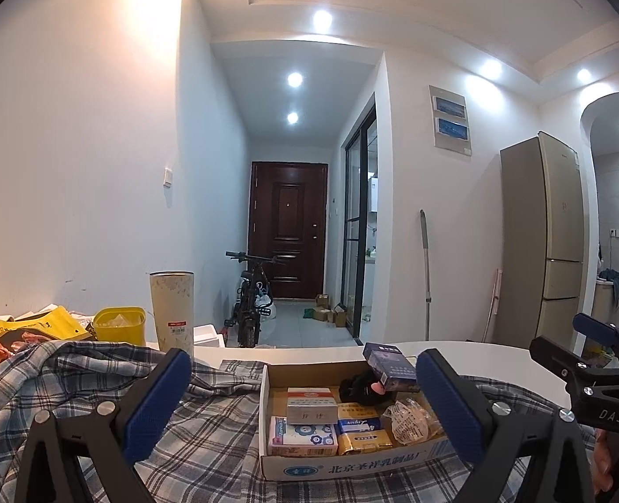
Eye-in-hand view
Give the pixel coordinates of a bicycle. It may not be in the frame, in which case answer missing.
(253, 300)
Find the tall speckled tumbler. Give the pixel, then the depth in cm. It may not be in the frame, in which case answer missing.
(171, 309), 40.1 centimetres
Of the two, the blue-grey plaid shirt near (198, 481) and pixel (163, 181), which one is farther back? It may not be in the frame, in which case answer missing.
Pixel (163, 181)
